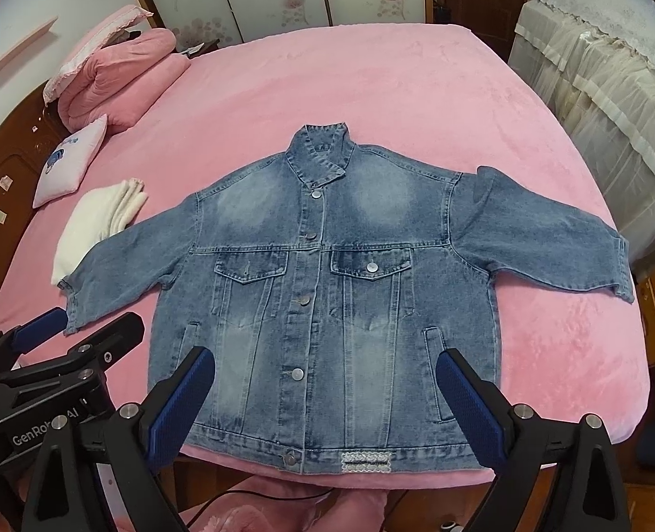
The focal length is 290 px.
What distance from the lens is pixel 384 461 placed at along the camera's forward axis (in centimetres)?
39.0

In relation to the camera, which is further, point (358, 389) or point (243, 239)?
point (243, 239)

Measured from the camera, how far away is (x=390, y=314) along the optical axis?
0.515m

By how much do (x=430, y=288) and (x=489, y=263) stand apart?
0.498ft

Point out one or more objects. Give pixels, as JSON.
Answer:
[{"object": "black cable", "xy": [268, 497]}]

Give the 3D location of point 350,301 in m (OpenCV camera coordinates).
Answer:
(0.044, 0.067, 0.535)

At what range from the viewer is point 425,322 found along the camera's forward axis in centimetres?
50.2

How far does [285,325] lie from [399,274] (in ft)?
0.802

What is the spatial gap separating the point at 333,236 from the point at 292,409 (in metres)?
0.359

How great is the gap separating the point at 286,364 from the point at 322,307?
127 mm

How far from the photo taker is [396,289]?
53.8 cm

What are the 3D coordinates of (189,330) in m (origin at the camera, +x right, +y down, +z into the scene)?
(-0.288, 0.134, 0.535)

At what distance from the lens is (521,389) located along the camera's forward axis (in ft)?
1.375

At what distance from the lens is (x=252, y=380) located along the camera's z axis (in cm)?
47.9

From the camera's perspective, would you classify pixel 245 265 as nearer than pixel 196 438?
No

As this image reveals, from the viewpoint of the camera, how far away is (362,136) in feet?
2.532

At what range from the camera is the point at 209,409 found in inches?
17.98
